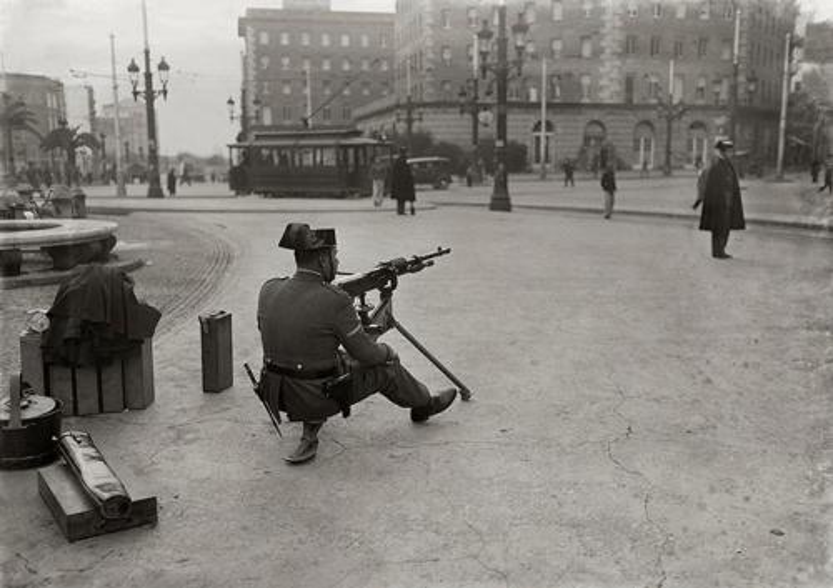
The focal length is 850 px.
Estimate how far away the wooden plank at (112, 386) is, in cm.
550.0
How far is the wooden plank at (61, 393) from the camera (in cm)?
537.5
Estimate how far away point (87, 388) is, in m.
5.438
